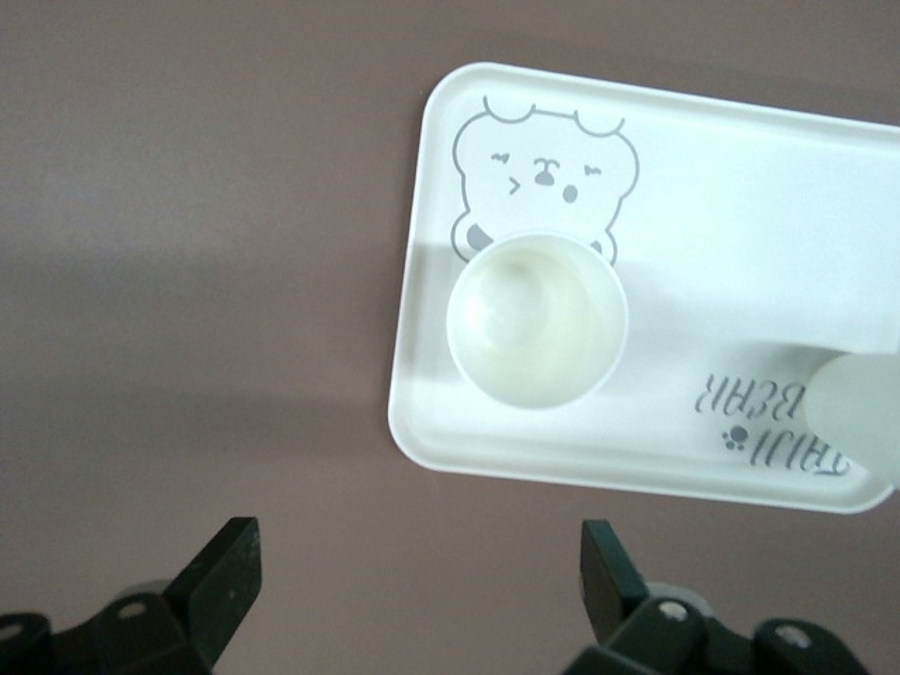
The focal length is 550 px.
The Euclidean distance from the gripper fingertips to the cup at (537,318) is 0.17 meters.
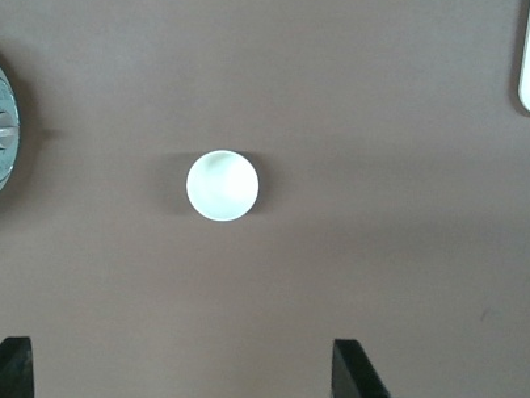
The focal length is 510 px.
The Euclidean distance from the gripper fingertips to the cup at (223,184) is 0.39 meters.
